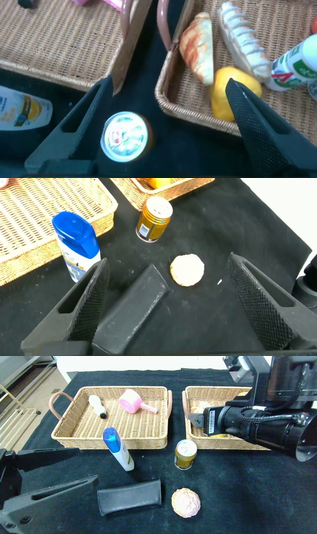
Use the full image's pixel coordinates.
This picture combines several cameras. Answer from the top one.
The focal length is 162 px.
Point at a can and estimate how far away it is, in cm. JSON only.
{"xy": [125, 137], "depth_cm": 19.8}
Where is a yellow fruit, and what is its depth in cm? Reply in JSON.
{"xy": [221, 103], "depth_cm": 23.4}
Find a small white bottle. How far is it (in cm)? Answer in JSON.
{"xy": [297, 67], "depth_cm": 20.5}
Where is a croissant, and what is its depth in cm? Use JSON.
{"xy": [199, 47], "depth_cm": 22.9}
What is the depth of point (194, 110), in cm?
28.2
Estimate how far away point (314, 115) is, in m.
0.261
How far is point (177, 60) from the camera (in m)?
0.292
